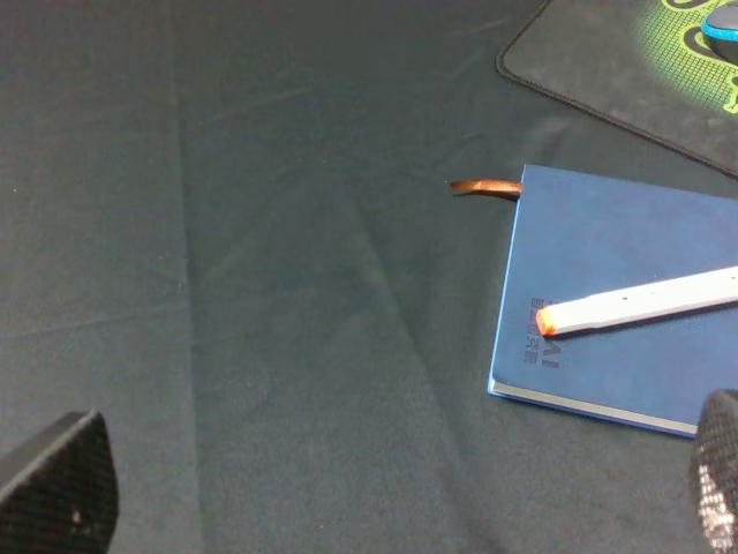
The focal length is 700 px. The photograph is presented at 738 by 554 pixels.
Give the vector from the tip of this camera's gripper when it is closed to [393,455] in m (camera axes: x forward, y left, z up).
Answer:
(0.226, -0.006, -0.057)

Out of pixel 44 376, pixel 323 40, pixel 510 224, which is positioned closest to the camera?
pixel 44 376

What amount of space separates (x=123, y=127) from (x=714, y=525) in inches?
17.96

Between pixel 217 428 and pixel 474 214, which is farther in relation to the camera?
pixel 474 214

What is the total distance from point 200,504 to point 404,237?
0.19 meters

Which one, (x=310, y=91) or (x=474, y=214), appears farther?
(x=310, y=91)

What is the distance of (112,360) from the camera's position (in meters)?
0.38

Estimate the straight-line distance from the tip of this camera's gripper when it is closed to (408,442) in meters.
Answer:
0.24

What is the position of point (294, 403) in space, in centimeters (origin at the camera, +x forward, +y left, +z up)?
(36.5, 4.2, -6.4)

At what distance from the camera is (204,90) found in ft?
1.61

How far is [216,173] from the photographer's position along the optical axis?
0.45m

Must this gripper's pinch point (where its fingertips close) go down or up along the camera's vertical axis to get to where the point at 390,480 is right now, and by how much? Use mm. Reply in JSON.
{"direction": "down", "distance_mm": 67}

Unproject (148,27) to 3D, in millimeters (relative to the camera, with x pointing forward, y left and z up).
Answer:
(529, 170, 190)

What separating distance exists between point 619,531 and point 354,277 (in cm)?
19.0

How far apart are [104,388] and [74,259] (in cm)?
8.9

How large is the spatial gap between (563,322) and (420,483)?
0.11 meters

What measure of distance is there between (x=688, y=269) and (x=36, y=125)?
0.42 m

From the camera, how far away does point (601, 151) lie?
0.46m

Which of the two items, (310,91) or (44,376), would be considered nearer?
(44,376)

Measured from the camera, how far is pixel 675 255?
1.308ft

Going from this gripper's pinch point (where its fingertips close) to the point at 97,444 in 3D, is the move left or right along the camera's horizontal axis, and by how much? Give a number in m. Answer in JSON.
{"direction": "left", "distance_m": 0.045}

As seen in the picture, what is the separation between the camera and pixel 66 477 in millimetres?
95

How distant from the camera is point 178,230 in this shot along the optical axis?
42.6 centimetres

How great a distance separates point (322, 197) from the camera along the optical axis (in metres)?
0.44

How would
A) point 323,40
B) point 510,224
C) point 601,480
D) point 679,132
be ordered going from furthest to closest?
point 323,40 → point 679,132 → point 510,224 → point 601,480

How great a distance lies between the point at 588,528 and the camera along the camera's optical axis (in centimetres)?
33.2

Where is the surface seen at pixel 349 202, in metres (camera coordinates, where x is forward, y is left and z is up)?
(0.437, 0.016, 0.049)
